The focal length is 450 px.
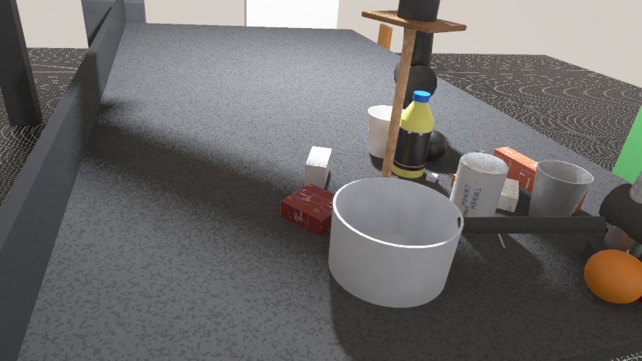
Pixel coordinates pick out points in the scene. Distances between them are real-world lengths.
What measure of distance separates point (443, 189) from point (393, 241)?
0.732 ft

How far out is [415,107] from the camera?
2.714ft

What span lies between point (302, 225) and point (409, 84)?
472mm

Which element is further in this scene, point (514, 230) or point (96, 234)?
point (96, 234)

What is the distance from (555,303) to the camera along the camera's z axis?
591 millimetres

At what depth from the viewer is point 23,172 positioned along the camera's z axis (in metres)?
0.560

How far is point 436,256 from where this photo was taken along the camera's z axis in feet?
1.738

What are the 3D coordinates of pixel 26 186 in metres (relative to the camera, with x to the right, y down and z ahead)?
(-0.350, 0.007, 0.534)

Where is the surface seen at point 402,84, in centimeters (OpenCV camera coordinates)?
(13.1, -15.4, 72.2)

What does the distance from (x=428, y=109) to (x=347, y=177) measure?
0.197 metres

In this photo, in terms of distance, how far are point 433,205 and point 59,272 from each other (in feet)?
1.654

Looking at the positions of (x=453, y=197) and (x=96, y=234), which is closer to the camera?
(x=96, y=234)

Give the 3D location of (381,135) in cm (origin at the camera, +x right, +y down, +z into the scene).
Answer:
(12.4, -9.2, 91.6)

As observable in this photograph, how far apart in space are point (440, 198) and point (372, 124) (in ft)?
1.065

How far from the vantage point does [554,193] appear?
0.724 m

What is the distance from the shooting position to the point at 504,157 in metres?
0.909

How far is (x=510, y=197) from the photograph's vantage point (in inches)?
30.79

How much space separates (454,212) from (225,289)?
317 millimetres

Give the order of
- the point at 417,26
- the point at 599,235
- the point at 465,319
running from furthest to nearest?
the point at 599,235, the point at 417,26, the point at 465,319

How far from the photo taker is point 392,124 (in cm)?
75.7

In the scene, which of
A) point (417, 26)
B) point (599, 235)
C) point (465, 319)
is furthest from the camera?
point (599, 235)

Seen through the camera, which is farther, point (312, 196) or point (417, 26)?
point (312, 196)

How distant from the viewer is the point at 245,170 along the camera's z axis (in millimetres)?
848
